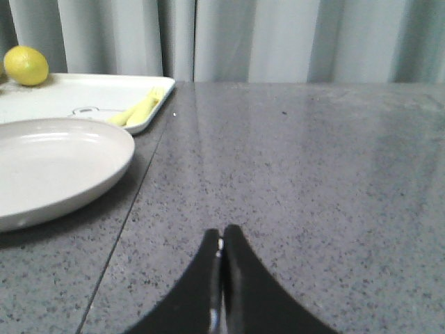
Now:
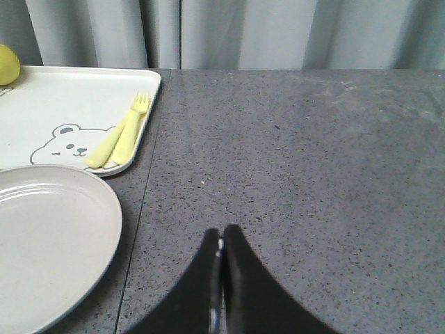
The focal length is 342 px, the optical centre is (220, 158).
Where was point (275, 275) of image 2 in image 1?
[283, 198]
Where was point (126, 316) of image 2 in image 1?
[132, 221]
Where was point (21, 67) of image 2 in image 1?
[49, 73]
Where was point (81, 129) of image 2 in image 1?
[99, 109]
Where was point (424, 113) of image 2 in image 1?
[425, 106]
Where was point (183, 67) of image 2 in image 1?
[196, 80]
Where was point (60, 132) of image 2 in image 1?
[80, 111]
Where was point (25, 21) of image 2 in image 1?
[57, 39]
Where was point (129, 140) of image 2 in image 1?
[144, 113]
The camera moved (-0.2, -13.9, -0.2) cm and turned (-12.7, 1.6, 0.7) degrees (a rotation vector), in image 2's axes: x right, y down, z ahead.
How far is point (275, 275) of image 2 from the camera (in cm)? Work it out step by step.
In image 1: (283, 198)
Lens distortion: small
Without the rotation = (283, 198) rotated by (12.7, -1.6, -0.7) degrees = (273, 121)
Shift in y = 121 − 275 = -154 px
Pixels from centre = 121 − 158 = -37 px
Depth = (focal length × move down − pixels from centre × move ahead) ÷ shift = (342 × (-13.9) − (-37) × (-0.2)) ÷ (-154) = (-4753.8 − 7.4) ÷ (-154) = -4761.2 ÷ (-154) = 30.9 cm
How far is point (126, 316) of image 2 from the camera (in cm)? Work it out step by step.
In image 1: (132, 221)
Lens distortion: small
Without the rotation = (132, 221) rotated by (12.7, -1.6, -0.7) degrees = (124, 146)
Shift in y = 146 − 316 = -170 px
Pixels from centre = 146 − 158 = -12 px
Depth = (focal length × move down − pixels from centre × move ahead) ÷ shift = (342 × (-13.9) − (-12) × (-0.2)) ÷ (-170) = (-4753.8 − 2.4) ÷ (-170) = -4756.2 ÷ (-170) = 28.0 cm
